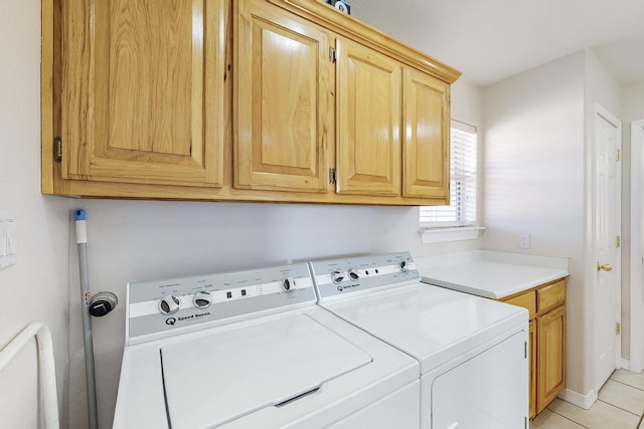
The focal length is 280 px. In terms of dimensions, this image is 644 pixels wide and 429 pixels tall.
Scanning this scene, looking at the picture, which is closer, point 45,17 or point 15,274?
point 15,274

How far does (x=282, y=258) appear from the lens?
1464 mm

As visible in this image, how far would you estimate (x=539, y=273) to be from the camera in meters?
2.02

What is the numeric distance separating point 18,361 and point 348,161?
1176 millimetres

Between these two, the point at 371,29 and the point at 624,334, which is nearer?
the point at 371,29

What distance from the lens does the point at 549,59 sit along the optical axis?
2.17m

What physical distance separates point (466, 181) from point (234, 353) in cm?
244

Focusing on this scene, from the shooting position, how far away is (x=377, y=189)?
4.55ft

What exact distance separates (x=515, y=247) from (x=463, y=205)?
0.54 metres

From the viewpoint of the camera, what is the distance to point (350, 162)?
4.25 feet

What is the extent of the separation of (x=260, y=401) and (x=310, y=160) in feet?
2.79

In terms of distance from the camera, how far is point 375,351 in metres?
0.88

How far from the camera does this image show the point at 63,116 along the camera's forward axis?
77 cm

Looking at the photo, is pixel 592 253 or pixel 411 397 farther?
pixel 592 253

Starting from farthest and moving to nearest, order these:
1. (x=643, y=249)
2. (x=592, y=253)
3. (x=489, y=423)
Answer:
1. (x=643, y=249)
2. (x=592, y=253)
3. (x=489, y=423)

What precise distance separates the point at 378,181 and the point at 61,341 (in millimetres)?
1378

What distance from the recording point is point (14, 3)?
0.64 meters

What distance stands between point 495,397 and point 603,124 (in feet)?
7.90

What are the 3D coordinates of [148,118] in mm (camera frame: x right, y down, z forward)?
(-534, -297, 865)

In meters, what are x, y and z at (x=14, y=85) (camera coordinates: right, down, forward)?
(-0.70, -0.29, 0.64)

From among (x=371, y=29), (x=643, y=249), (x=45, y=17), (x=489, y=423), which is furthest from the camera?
(x=643, y=249)

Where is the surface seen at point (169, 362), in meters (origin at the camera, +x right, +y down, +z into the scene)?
(-0.45, 0.44, 0.84)

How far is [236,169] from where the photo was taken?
39.5 inches
